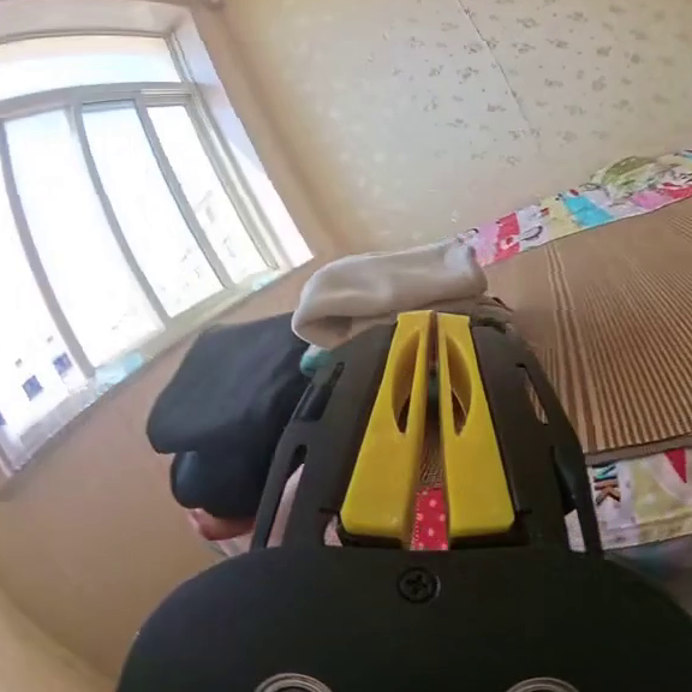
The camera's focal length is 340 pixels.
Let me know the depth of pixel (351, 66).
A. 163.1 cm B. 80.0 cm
A.
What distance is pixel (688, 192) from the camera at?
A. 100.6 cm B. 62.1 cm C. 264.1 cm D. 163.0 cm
B.
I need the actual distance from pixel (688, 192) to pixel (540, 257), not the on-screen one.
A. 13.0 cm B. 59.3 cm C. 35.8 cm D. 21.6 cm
B.
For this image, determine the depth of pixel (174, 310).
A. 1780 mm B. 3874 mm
A.
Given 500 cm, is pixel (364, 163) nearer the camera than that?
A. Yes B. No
A.
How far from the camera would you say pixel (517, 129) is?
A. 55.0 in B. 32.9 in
A.
